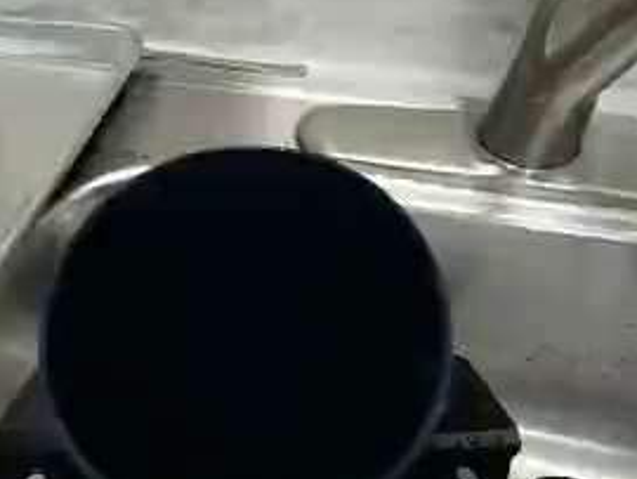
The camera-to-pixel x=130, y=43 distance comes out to 36 centimetres.
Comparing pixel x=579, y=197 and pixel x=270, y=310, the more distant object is pixel x=579, y=197.
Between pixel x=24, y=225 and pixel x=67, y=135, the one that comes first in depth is pixel x=24, y=225.
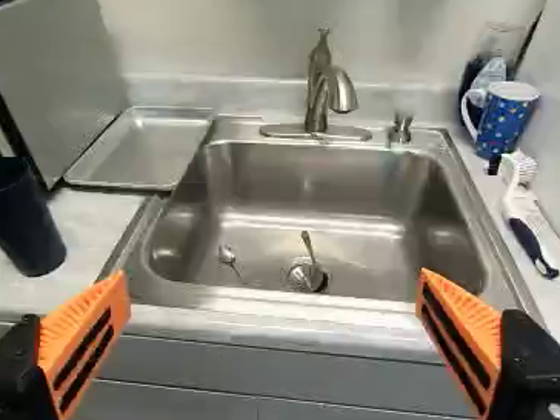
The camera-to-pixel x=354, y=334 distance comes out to 46 centimetres.
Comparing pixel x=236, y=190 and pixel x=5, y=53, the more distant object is pixel x=236, y=190.
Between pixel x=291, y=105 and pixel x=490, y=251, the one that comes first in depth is pixel x=490, y=251.
